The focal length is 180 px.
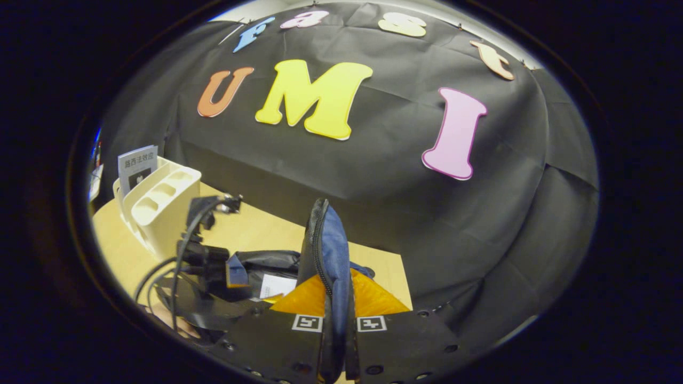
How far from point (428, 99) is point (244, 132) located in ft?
2.066

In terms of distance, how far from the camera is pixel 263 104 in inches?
18.83

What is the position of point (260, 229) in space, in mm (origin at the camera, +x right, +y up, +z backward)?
(-261, -79, -549)

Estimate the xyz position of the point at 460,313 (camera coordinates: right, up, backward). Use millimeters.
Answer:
(534, -524, -487)

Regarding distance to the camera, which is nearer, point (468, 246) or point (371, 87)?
point (371, 87)

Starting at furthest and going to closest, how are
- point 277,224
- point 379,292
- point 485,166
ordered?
1. point 277,224
2. point 485,166
3. point 379,292

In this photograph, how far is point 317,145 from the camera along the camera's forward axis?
1.643 ft

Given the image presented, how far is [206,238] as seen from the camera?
0.407 metres

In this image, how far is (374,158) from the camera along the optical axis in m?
0.473

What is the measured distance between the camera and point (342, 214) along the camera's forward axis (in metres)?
0.567

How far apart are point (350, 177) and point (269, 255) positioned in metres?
0.334

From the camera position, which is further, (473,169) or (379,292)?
(473,169)

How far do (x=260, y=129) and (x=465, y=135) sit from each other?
65.6 centimetres

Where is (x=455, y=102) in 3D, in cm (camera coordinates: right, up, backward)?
(34.4, 35.2, -33.6)

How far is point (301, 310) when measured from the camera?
0.078 meters

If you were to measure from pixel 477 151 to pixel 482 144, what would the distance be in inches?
1.32

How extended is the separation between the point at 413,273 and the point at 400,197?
0.338 meters

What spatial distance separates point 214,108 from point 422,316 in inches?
35.87

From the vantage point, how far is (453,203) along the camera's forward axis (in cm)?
45.4

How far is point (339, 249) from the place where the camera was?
12.9cm

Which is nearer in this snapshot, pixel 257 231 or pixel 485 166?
pixel 485 166

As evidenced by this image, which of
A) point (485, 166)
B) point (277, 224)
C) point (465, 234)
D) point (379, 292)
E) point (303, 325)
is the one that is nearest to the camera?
point (303, 325)

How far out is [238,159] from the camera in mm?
566
